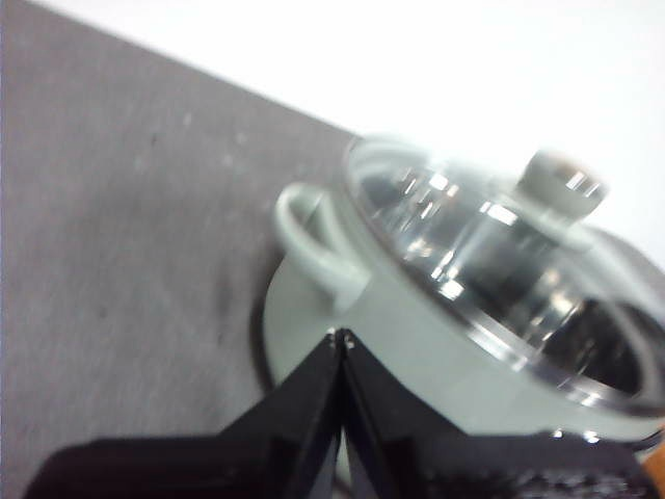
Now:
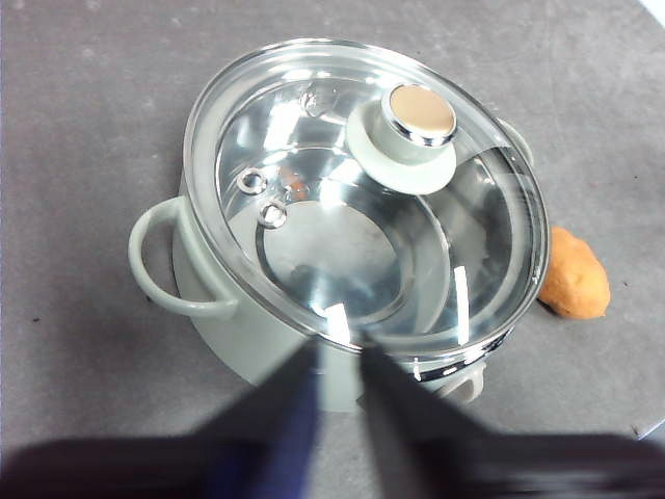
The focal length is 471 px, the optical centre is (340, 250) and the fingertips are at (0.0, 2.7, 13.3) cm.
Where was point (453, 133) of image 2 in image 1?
[597, 189]
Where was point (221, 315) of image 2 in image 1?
[343, 292]
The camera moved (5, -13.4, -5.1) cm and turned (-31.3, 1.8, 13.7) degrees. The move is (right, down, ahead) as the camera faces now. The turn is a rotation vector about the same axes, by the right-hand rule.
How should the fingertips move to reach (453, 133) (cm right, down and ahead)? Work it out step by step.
In image 1: (597, 189)
Lens distortion: small
Corrected for the turn = (597, 189) rotated by (31.3, -1.8, -13.7) degrees = (591, -206)
Disparity in y = -206 - 133 = -339 px
Pixels from centre = -206 - 250 = -456 px
Depth = (focal length · move down - pixels from centre · move ahead) / disparity = (471 · (-13.4) - (-456) · (-5.1)) / (-339) = (-6311.4 - 2325.6) / (-339) = -8637 / (-339) = 25.5 cm
Right of the camera = (x - centre x) · depth / focal length = (453 - 340) · 25.5 / 471 = 6.1 cm
Down from the camera = (y - centre y) · depth / focal length = (133 - 250) · 25.5 / 471 = -6.3 cm
From the fingertips = (right, down, depth) - fingertips = (6.1, -6.3, 25.5) - (0.0, 2.7, 13.3) = (6.1, -9.0, 12.2) cm
Would the fingertips close on that exact spot? no
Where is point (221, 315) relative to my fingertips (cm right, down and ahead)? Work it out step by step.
In image 1: (343, 292)
Lens distortion: small
Corrected for the turn = (343, 292) rotated by (31.3, -1.8, -13.7) degrees = (305, 21)
Disparity in y = 21 - 315 = -294 px
Pixels from centre = 21 - 250 = -229 px
Depth = (focal length · move down - pixels from centre · move ahead) / disparity = (471 · (-13.4) - (-229) · (-5.1)) / (-294) = (-6311.4 - 1167.9) / (-294) = -7479.3 / (-294) = 25.4 cm
Right of the camera = (x - centre x) · depth / focal length = (221 - 340) · 25.4 / 471 = -6.4 cm
Down from the camera = (y - centre y) · depth / focal length = (315 - 250) · 25.4 / 471 = 3.5 cm
From the fingertips = (right, down, depth) - fingertips = (-6.4, 3.5, 25.4) - (0.0, 2.7, 13.3) = (-6.4, 0.8, 12.1) cm
Would the fingertips close on that exact spot? no
